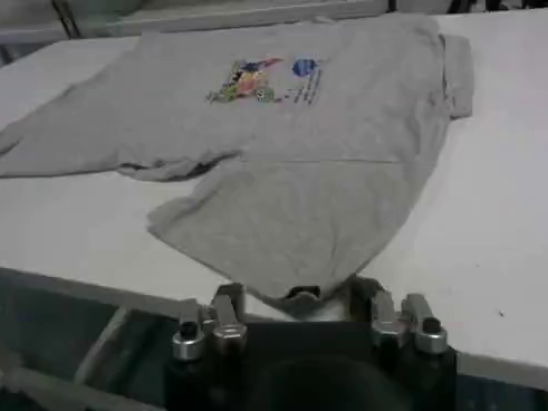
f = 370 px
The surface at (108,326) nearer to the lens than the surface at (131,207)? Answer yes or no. No
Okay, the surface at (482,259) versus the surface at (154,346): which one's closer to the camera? The surface at (482,259) is nearer.
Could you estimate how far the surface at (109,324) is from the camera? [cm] Close to 101.7 cm.
